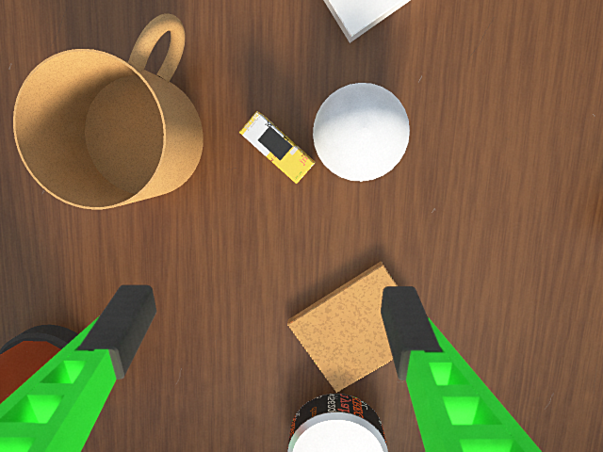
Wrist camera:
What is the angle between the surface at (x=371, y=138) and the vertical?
79 deg
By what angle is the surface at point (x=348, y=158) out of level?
37 deg
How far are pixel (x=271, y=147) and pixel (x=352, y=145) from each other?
6.3 centimeters
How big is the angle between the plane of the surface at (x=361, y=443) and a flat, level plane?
0 deg
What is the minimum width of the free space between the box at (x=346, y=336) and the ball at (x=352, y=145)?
7.4 centimeters
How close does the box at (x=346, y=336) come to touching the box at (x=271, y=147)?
9.4 centimeters
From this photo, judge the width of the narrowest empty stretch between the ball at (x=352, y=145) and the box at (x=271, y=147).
0.5 centimeters
